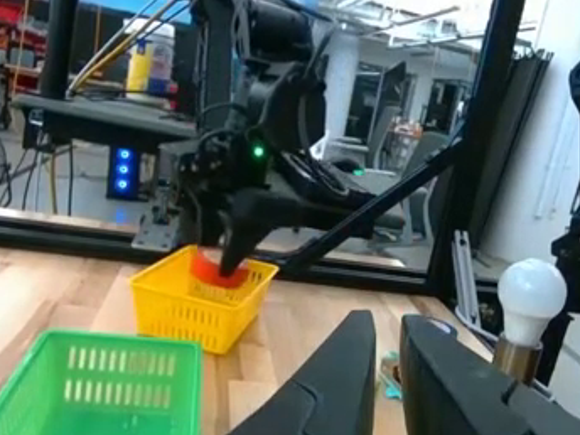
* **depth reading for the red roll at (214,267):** 62.3 cm
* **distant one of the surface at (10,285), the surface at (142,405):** the surface at (10,285)
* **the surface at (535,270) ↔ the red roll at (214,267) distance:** 33.9 cm
